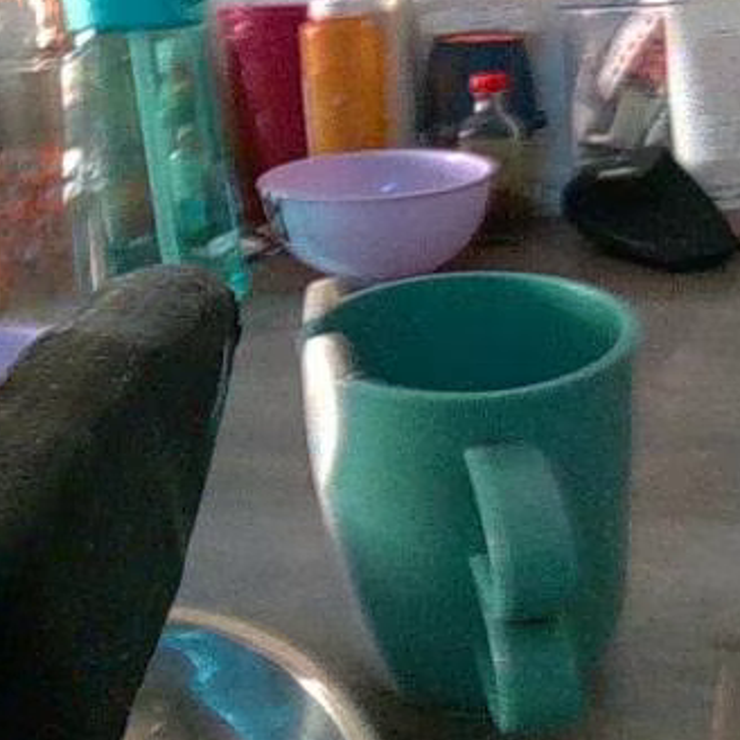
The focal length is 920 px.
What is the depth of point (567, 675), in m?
0.18
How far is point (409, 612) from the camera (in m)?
0.21
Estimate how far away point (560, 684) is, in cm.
18.0
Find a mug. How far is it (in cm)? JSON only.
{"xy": [472, 488], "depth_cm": 18.7}
